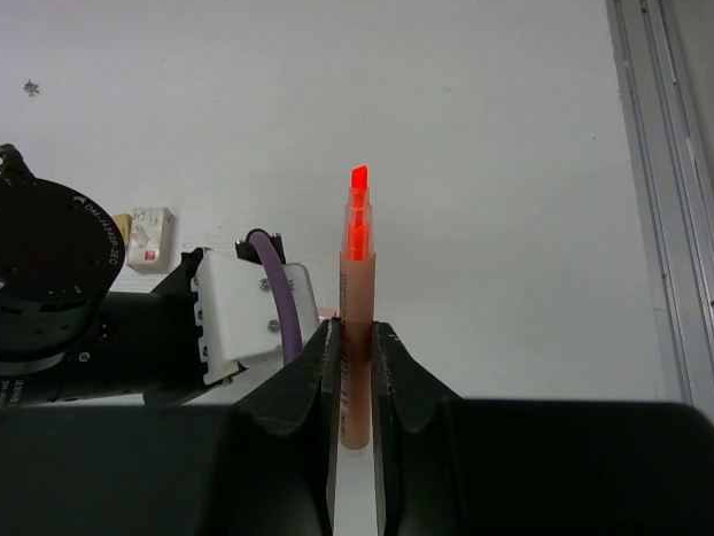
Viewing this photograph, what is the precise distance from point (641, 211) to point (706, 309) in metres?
0.10

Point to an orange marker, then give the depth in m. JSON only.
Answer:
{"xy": [356, 327], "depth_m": 0.135}

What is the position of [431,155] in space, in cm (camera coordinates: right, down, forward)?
(7.1, -10.7, 43.2)

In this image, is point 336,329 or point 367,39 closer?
point 336,329

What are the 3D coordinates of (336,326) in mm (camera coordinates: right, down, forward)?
(-6, 18, 137)

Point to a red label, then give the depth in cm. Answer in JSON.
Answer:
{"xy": [150, 255], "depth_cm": 38.9}

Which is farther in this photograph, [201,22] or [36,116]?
[201,22]

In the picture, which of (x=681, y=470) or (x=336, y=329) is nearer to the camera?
(x=681, y=470)

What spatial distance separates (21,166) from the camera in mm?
162

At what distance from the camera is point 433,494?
0.151 ft

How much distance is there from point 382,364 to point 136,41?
1.720 ft

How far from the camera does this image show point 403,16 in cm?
48.8

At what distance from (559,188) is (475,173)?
0.08 meters

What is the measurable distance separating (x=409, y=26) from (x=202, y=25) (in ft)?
0.74

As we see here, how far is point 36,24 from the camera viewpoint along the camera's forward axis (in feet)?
1.61

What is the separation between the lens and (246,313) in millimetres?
208

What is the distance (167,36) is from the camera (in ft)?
1.59

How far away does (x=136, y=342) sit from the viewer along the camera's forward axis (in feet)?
0.73

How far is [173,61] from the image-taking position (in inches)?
18.64
